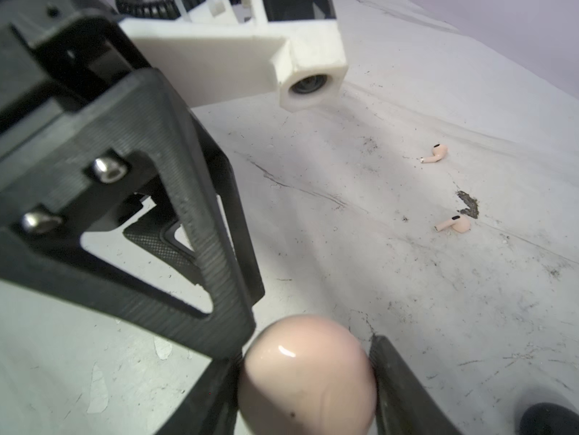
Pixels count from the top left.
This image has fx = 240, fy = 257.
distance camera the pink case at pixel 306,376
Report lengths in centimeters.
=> 7
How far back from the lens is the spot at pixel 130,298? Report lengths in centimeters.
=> 7
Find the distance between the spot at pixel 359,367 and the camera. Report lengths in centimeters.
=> 8
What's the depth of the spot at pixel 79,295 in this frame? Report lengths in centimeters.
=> 7
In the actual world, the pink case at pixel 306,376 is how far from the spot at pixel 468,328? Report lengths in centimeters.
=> 19
